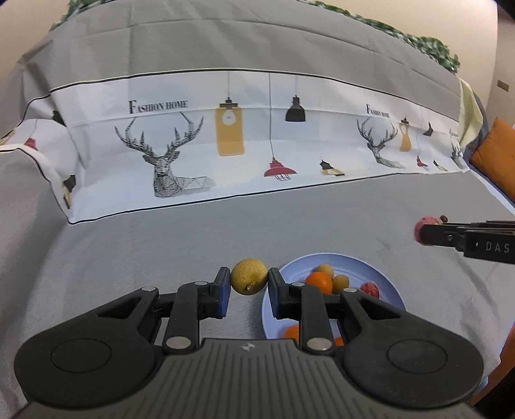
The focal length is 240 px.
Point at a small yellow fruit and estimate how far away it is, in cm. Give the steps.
Location: (249, 275)
Edges: (249, 258), (249, 295)
Apparent size = 295 - 258 = 37 px
Actual size ≈ 2.3 cm
Distance from the camera = focal length * actual size / apparent size = 240 * 2.3 / 37 = 14.9 cm
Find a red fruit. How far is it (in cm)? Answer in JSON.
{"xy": [417, 227], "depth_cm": 19.5}
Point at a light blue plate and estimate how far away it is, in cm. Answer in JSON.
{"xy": [360, 272], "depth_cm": 32.1}
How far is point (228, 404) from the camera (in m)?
0.040
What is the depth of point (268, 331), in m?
0.245
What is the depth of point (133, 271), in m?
0.302
